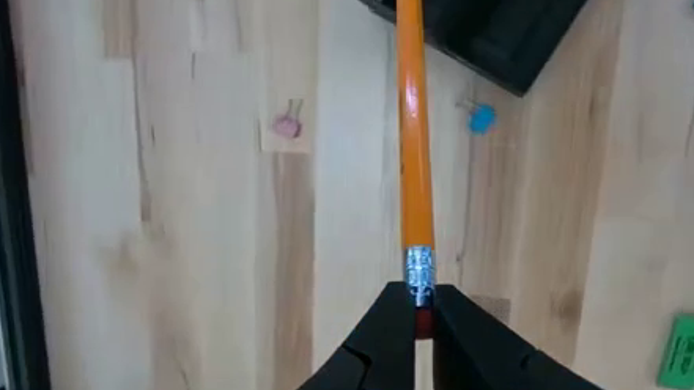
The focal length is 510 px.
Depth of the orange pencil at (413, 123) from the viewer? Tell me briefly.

The orange pencil at (413, 123) is at a depth of 127 millimetres.

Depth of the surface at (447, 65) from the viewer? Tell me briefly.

The surface at (447, 65) is at a depth of 304 millimetres.

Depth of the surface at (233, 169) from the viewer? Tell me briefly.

The surface at (233, 169) is at a depth of 351 millimetres.

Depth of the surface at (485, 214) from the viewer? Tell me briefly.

The surface at (485, 214) is at a depth of 312 millimetres.

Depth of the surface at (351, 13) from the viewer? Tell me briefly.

The surface at (351, 13) is at a depth of 314 millimetres.

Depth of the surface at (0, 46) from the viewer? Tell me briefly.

The surface at (0, 46) is at a depth of 374 millimetres.

